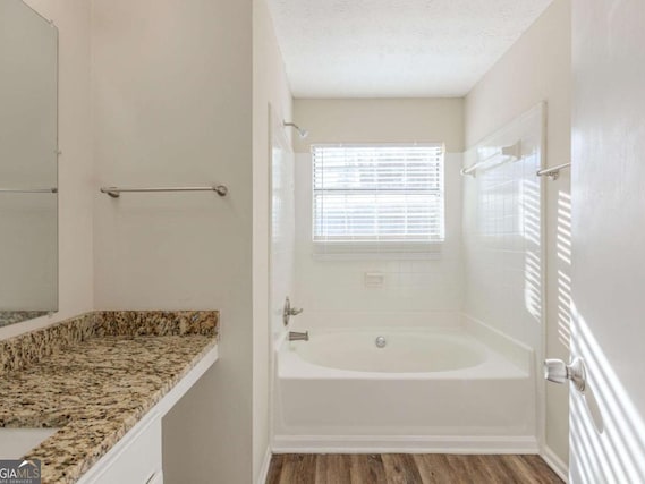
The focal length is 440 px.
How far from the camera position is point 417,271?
3604 millimetres

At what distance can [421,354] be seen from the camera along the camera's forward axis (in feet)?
11.2

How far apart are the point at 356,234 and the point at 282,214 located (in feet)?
3.17

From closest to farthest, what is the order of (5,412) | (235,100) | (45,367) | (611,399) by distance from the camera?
(611,399) → (5,412) → (45,367) → (235,100)

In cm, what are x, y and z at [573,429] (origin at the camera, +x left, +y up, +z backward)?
(-59, -44, -102)

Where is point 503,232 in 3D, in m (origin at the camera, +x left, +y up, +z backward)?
(-1.20, 0.06, -2.87)

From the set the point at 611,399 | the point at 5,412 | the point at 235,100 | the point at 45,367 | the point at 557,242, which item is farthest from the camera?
the point at 557,242

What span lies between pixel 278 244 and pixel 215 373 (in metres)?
0.97

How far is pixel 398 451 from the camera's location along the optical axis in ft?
7.90

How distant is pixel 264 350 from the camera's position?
2204 mm

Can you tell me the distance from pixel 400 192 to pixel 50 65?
2658 millimetres

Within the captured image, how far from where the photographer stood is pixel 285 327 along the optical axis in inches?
115

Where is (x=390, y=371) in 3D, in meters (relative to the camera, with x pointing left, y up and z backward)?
(-0.53, -1.01, -3.41)

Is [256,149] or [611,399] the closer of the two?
[611,399]

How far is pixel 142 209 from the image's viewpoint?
1829 millimetres

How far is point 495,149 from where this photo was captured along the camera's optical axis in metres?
2.96

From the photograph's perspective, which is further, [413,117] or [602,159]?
[413,117]

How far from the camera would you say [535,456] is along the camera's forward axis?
236 cm

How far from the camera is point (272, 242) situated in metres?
2.31

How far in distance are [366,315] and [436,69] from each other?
1.95m

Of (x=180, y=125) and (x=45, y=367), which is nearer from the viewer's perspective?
(x=45, y=367)

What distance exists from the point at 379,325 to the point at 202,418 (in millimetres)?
2032

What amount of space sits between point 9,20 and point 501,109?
2.64 m
